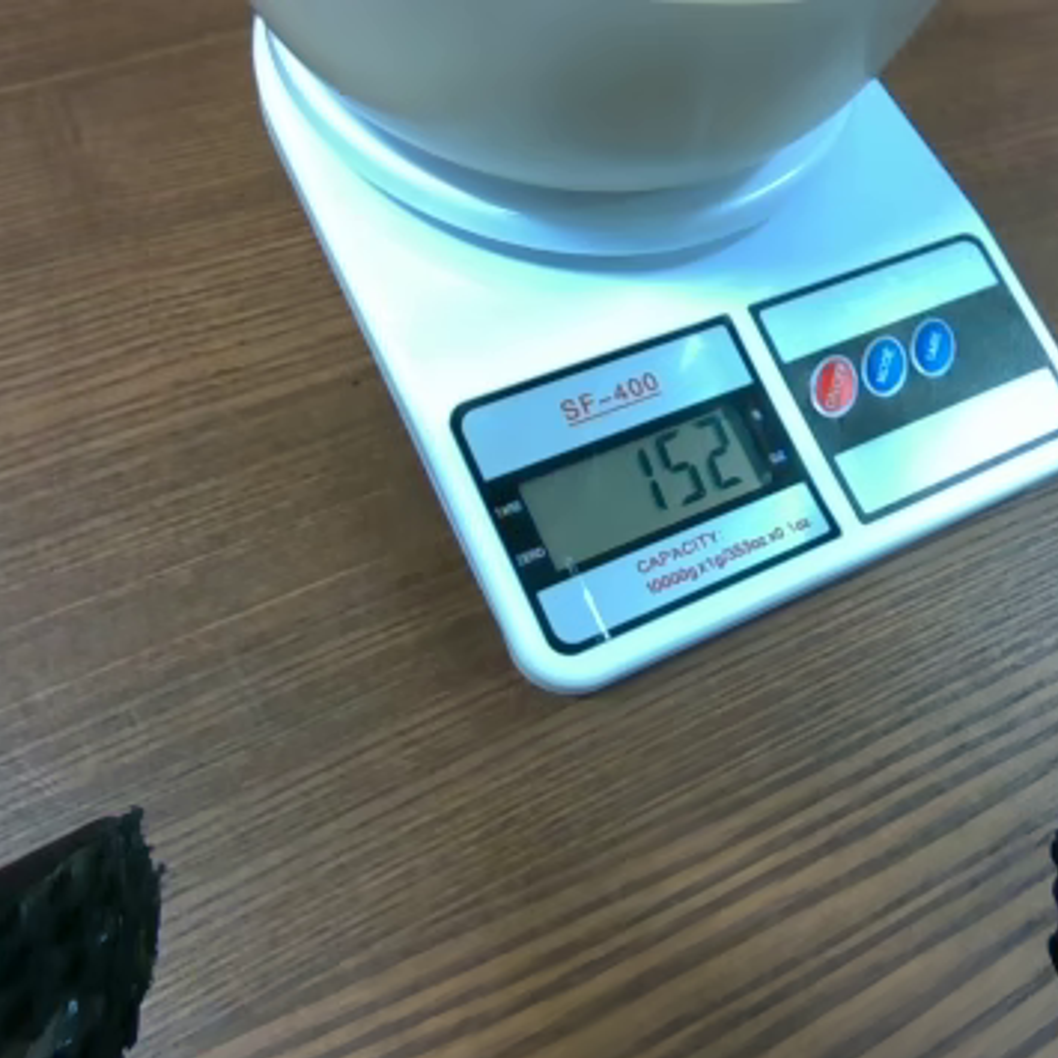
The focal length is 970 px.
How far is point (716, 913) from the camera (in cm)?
18.8
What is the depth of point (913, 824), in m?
0.20
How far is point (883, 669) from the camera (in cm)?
21.5
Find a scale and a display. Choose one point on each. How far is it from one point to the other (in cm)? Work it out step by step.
Scale: pixel (728, 377), depth ≈ 21.1 cm
Display: pixel (663, 478), depth ≈ 20.1 cm
Difference across the image ≈ 2.7 cm
Depth difference = 21.1 - 20.1 = 1.0 cm
Total distance = √(difference across the image² + depth difference²) = √(2.7² + 1.0²) = 2.9 cm
